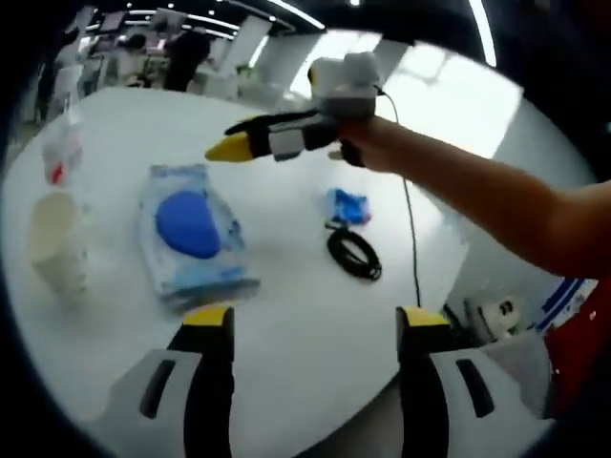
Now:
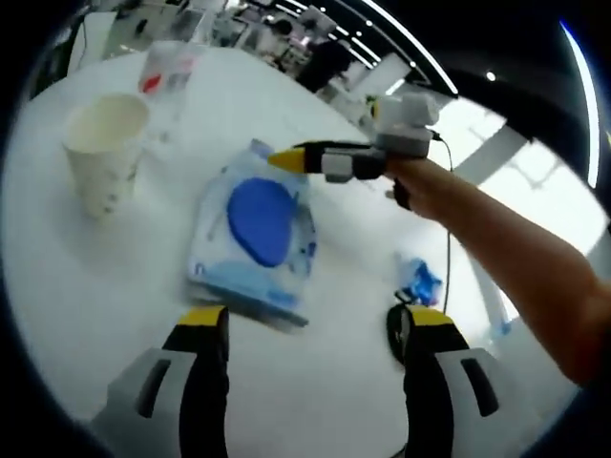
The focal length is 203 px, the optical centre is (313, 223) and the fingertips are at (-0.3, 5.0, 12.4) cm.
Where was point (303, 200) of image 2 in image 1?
[211, 193]
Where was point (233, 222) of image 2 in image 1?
[169, 240]
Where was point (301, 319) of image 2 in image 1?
[252, 281]
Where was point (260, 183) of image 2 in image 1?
[174, 198]
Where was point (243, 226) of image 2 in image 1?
[178, 238]
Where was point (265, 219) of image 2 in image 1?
[191, 223]
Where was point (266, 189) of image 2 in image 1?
[181, 199]
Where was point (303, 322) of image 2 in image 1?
[255, 283]
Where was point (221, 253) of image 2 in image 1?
[173, 266]
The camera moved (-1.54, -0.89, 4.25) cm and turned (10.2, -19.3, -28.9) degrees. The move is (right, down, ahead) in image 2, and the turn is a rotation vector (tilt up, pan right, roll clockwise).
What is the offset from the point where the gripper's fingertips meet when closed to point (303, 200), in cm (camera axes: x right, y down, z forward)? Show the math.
Match in image 1: (211, 193)
Lens distortion: small
Without the rotation = (211, 193) rotated by (-10.2, 19.3, 28.9) degrees = (301, 205)
Disparity in y = 205 - 200 = 5 px, too small to triangulate
Depth by eye: about 26.1 cm
Right of the camera = (x - centre x) * depth / focal length = (303 - 313) * 26.1 / 203 = -1.3 cm
Down from the camera = (y - centre y) * depth / focal length = (200 - 223) * 26.1 / 203 = -3.0 cm
From the fingertips = (right, down, depth) - fingertips = (-1.3, -3.0, 26.1) - (-0.3, 5.0, 12.4) = (-1.0, -8.0, 13.7) cm
Between the fingers? no
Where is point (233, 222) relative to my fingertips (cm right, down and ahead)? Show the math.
Match in image 1: (169, 240)
Lens distortion: too large to triangulate
Depth by eye: about 17.4 cm
Right of the camera: about -7.3 cm
Down from the camera: about -0.1 cm
From the fingertips = (right, down, depth) - fingertips = (-7.3, -0.1, 17.4) - (-0.3, 5.0, 12.4) = (-7.0, -5.1, 5.0) cm
Between the fingers? no
